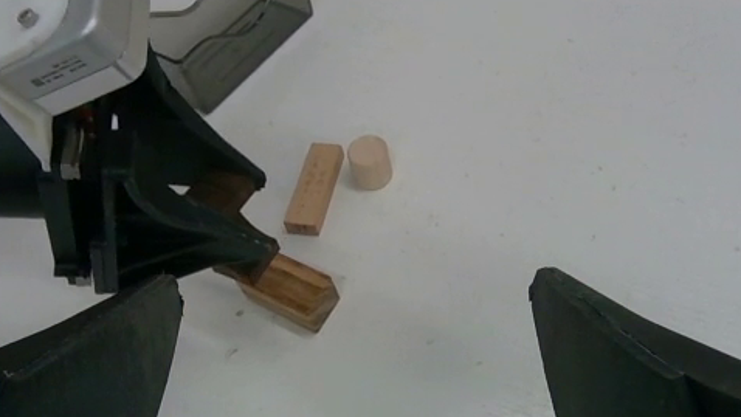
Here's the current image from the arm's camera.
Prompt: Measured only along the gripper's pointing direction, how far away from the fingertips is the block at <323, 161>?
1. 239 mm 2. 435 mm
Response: 1

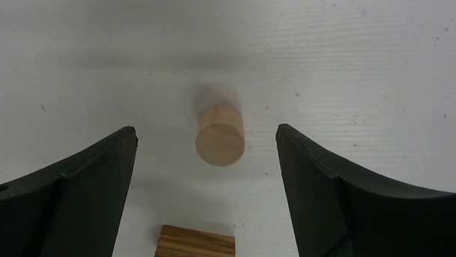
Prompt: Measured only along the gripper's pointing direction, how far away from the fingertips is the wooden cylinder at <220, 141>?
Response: 8 mm

